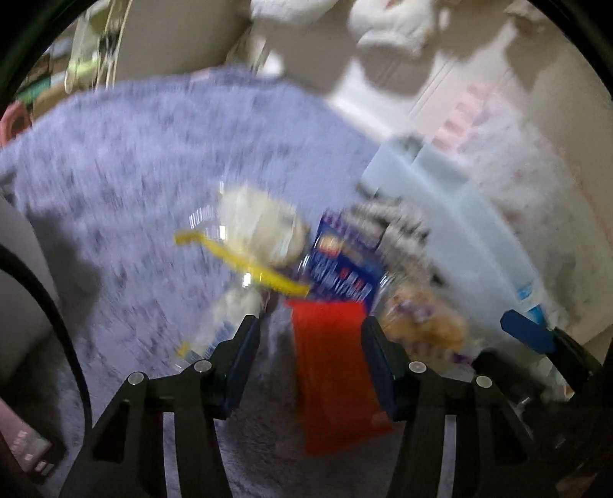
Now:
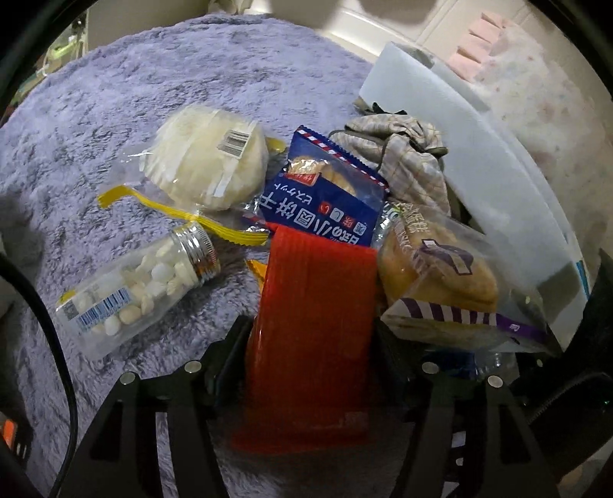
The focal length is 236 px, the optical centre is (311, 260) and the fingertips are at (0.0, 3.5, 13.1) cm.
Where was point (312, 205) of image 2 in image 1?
[336, 270]
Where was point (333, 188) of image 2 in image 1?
[350, 260]
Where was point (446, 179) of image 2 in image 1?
[427, 254]
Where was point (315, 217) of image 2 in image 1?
[337, 279]
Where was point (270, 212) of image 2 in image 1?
[309, 273]
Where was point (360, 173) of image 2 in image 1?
[366, 251]
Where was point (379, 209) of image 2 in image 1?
[380, 276]
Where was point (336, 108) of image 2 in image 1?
[345, 187]
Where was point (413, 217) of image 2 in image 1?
[402, 283]
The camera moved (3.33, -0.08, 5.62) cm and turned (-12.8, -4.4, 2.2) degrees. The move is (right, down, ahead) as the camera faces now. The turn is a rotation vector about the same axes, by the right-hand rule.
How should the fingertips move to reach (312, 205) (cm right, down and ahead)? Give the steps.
Same point in image 1: (336, 270)
Lens distortion: small
Without the rotation = (336, 270) rotated by (12.8, 4.4, -2.2) degrees = (354, 215)
Parallax in x = 354 - 312 = 42 px
Pixels from centre = 354 - 311 = 43 px
Depth = (focal length * move right - pixels from centre * move ahead) / parallax = (236 * 3.33 - 43 * 5.62) / 42 = (785.88 - 241.66) / 42 = 544.22 / 42 = 13.0 cm
Right of the camera = (x - centre x) * depth / focal length = (312 - 311) * 13.0 / 236 = 0.1 cm
Down from the camera = (y - centre y) * depth / focal length = (205 - 260) * 13.0 / 236 = -3.0 cm
Offset = (right, down, depth) - fingertips = (0.1, -3.0, 13.0) - (0.0, 3.5, 13.1) = (0.1, -6.5, -0.1) cm
Is that point where the fingertips would close? no
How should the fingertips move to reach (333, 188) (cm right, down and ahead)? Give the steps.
Same point in image 1: (350, 260)
Lens distortion: small
Without the rotation = (350, 260) rotated by (12.8, 4.4, -2.2) degrees = (369, 204)
Parallax in x = 369 - 333 = 36 px
Pixels from centre = 369 - 311 = 58 px
Depth = (focal length * move right - pixels from centre * move ahead) / parallax = (236 * 3.33 - 58 * 5.62) / 36 = (785.88 - 325.96) / 36 = 459.92 / 36 = 12.8 cm
Right of the camera ≈ 1.3 cm
Down from the camera ≈ -4.1 cm
Offset = (right, down, depth) - fingertips = (1.3, -4.1, 12.8) - (0.0, 3.5, 13.1) = (1.3, -7.6, -0.3) cm
Is that point where the fingertips would close? no
